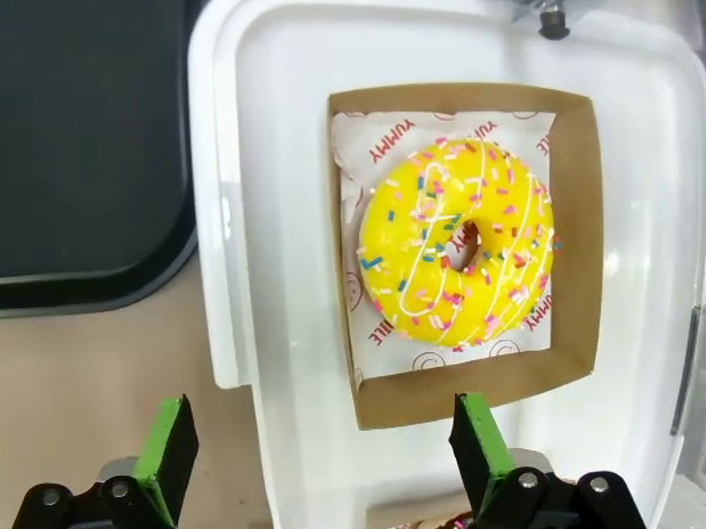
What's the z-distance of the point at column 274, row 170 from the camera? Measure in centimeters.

20.4 centimeters

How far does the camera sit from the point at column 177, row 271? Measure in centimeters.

20.0 centimeters

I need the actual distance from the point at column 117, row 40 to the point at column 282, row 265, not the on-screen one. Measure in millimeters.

132 millimeters

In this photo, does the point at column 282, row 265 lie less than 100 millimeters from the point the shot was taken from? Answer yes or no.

No

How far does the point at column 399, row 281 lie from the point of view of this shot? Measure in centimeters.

19.3 centimeters

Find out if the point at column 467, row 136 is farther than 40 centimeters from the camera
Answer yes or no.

No

